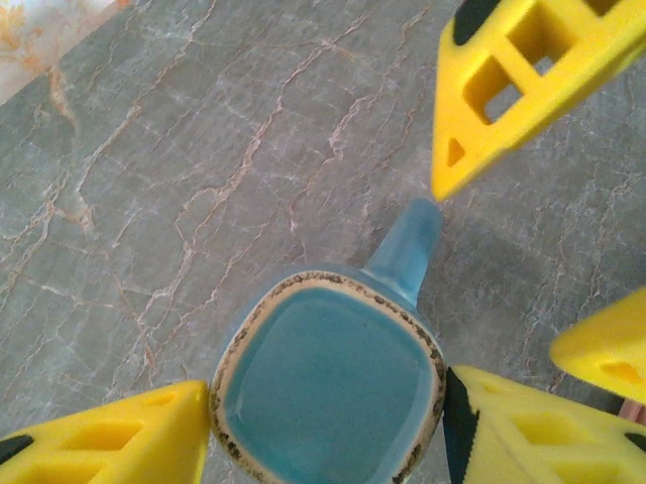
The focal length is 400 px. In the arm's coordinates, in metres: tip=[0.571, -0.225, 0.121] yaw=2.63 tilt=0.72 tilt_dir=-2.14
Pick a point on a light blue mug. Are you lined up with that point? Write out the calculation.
Light blue mug: at (328, 385)
Where the gripper would land if it went straight down: (323, 389)
Offset right in the picture ≈ 0.002 m
Offset up in the picture ≈ 0.001 m
Picture right, in the arm's axes = (cos(yaw), sin(yaw)) = (cos(2.63), sin(2.63)) = (-0.872, 0.490)
Picture up, in the arm's axes = (-sin(yaw), cos(yaw)) = (-0.490, -0.872)
Move = offset right × picture right + offset up × picture up = 0.002 × (-0.872, 0.490) + 0.001 × (-0.490, -0.872) = (-0.002, 0.000) m
Goal = tip + move = (0.571, -0.225) + (-0.002, 0.000) = (0.569, -0.225) m
Distance to move = √((-0.002)² + 0.000²) = 0.002 m
Lined up (within 0.02 m)? 0.002 < 0.02, so yes
